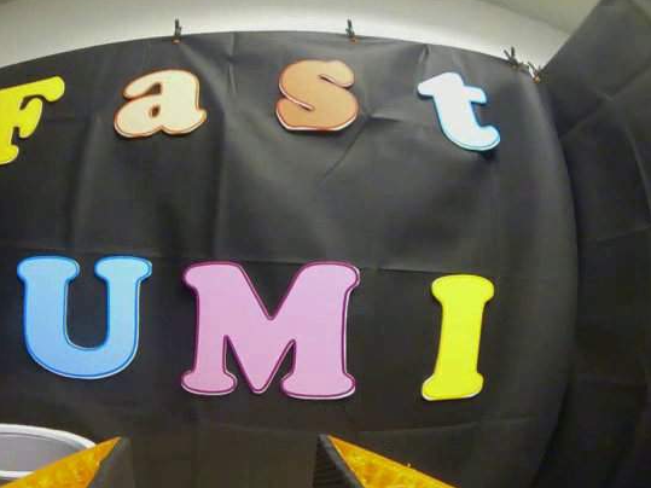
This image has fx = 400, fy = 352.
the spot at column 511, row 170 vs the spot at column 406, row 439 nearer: the spot at column 406, row 439
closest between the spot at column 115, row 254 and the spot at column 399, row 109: the spot at column 115, row 254
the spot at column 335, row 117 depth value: 864 mm
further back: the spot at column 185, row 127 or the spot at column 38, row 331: the spot at column 185, row 127
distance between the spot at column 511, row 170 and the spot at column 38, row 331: 1210 mm
